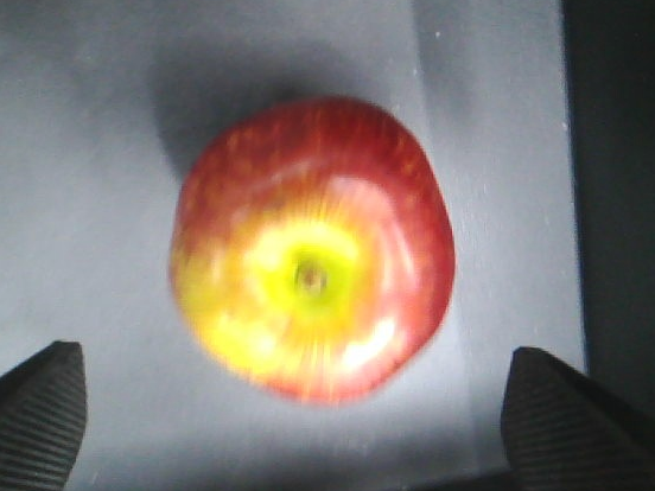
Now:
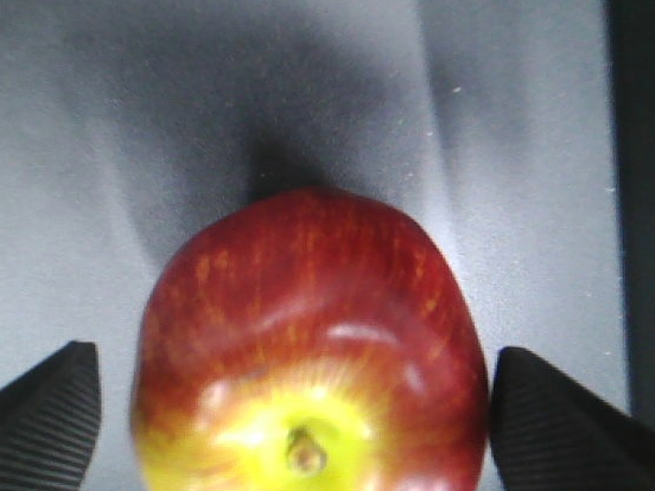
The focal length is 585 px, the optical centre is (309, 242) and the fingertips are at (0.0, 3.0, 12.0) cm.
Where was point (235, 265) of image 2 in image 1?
[259, 134]
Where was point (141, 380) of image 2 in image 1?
[183, 225]
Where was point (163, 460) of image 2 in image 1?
[200, 282]
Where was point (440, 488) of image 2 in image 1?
[414, 308]
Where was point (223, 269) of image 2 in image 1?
[249, 138]
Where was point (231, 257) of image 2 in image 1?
[256, 130]
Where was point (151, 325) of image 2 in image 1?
[192, 183]
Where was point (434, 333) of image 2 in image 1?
[410, 186]
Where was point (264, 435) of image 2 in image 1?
[280, 259]
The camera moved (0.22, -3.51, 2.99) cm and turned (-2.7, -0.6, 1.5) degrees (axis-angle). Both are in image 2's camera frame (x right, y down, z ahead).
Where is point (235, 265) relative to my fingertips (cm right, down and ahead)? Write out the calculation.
Same point in image 1: (259, 134)
Lens distortion: small
With the camera's turn undone = (259, 134) rotated by (2.7, 0.6, -1.5) degrees = (262, 107)
Parallax in y = 107 − 265 = -158 px
Pixels from centre = 107 − 242 = -135 px
Depth = (focal length × move down − pixels from centre × move ahead) ÷ parallax = (585 × (-3.51) − (-135) × 2.99) ÷ (-158) = (-2053.35 − (-403.65)) ÷ (-158) = -1649.7 ÷ (-158) = 10.4 cm
Right of the camera = (x − centre x) × depth ÷ focal length = (235 − 309) × 10.4 ÷ 585 = -1.3 cm
Down from the camera = (y − centre y) × depth ÷ focal length = (265 − 242) × 10.4 ÷ 585 = 0.4 cm
From the fingertips = (right, down, depth) − fingertips = (-1.3, 0.4, 10.4) − (0.0, 3.0, 12.0) = (-1.3, -2.6, -1.6) cm
If I closed now, would that point be between the fingertips? no
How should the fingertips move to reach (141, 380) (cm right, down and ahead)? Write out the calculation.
Same point in image 1: (183, 225)
Lens distortion: small
With the camera's turn undone = (183, 225) rotated by (2.7, 0.6, -1.5) degrees = (188, 201)
Parallax in y = 201 − 380 = -179 px
Pixels from centre = 201 − 242 = -41 px
Depth = (focal length × move down − pixels from centre × move ahead) ÷ parallax = (585 × (-3.51) − (-41) × 2.99) ÷ (-179) = (-2053.35 − (-122.59)) ÷ (-179) = -1930.76 ÷ (-179) = 10.8 cm
Right of the camera = (x − centre x) × depth ÷ focal length = (141 − 309) × 10.8 ÷ 585 = -3.1 cm
Down from the camera = (y − centre y) × depth ÷ focal length = (380 − 242) × 10.8 ÷ 585 = 2.5 cm
From the fingertips = (right, down, depth) − fingertips = (-3.1, 2.5, 10.8) − (0.0, 3.0, 12.0) = (-3.1, -0.5, -1.2) cm
If I closed now, would that point be between the fingertips? maybe
